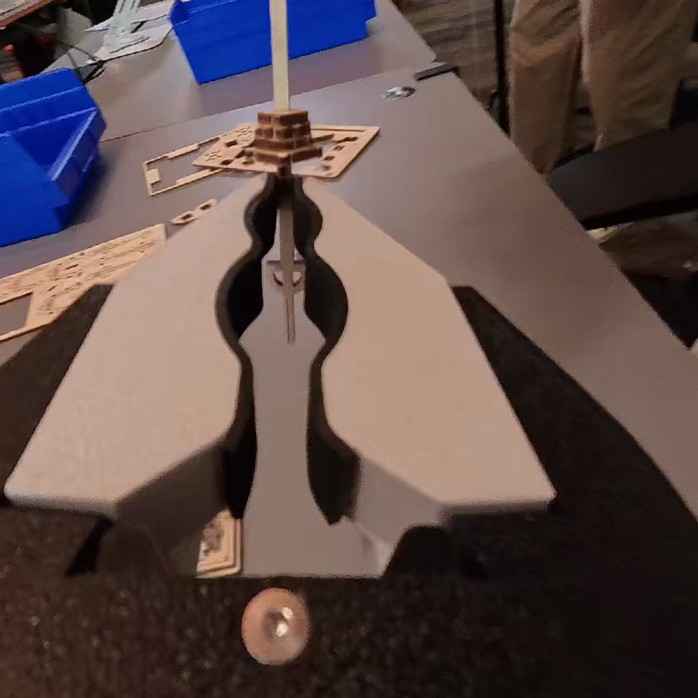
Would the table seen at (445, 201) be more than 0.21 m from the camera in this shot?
yes
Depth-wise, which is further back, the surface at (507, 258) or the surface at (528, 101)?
surface at (528, 101)
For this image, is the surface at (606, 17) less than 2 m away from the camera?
yes
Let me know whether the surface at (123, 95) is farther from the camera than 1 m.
no
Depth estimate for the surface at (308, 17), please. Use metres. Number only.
0.726
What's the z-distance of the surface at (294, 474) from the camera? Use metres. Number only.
0.266
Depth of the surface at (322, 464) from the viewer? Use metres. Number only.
0.078
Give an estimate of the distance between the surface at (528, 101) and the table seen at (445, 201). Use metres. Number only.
1.183
